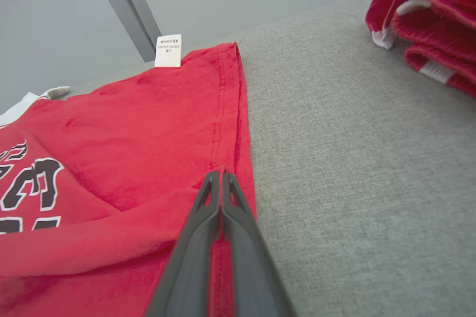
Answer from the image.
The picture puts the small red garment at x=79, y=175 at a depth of 17 cm.
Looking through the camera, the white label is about 22 cm away.
